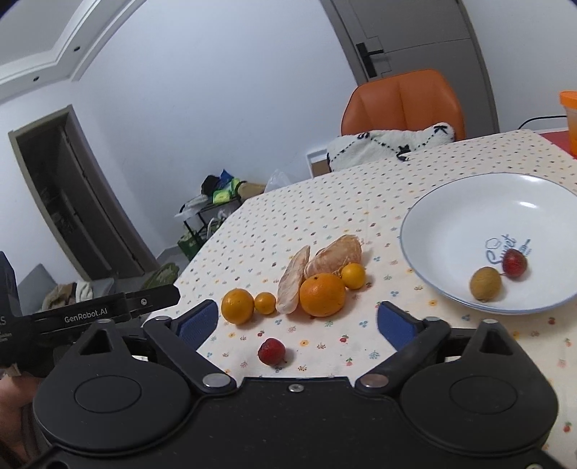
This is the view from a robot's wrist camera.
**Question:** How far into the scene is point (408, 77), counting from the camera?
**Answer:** Around 0.79 meters.

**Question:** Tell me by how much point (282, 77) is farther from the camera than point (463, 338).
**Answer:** Around 1.44 meters.

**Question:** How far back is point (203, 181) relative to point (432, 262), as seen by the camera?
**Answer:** Around 1.87 meters.

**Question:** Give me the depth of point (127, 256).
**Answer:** Around 2.52 meters.

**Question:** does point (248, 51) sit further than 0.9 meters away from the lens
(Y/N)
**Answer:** Y.

